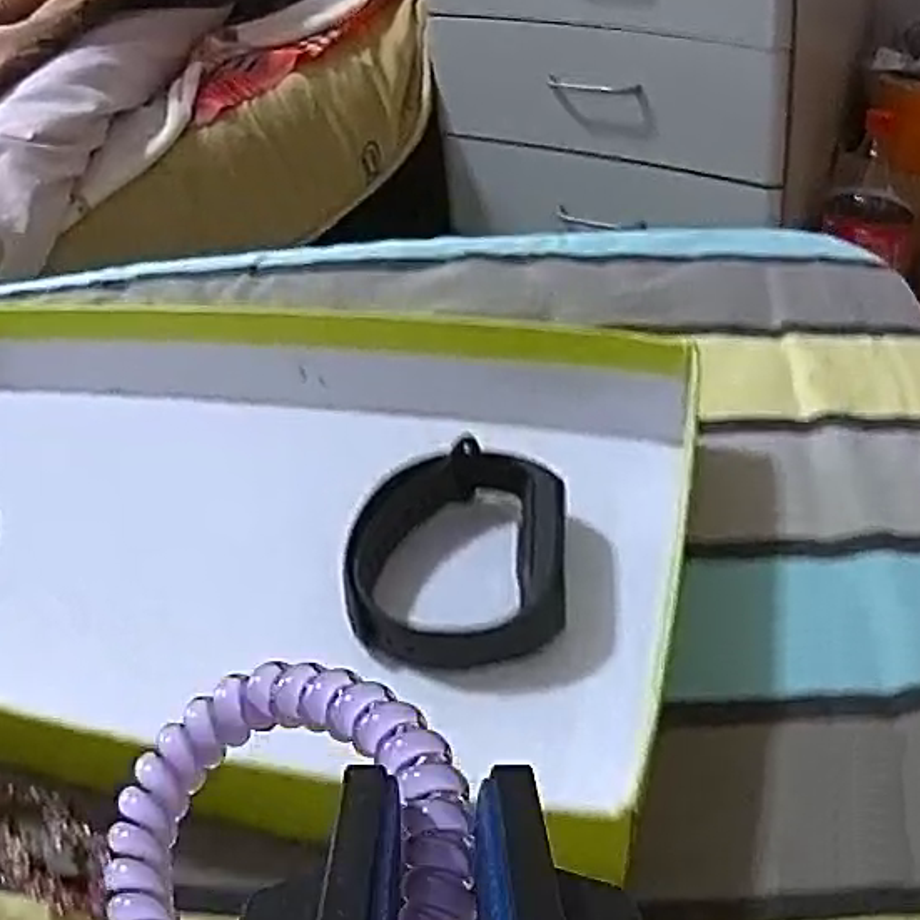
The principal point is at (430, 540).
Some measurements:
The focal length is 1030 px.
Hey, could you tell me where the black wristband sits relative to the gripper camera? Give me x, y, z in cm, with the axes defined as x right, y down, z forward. [0.3, -1.6, 26.5]
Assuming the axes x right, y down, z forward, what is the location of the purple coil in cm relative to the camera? [-1.4, 2.1, 13.5]
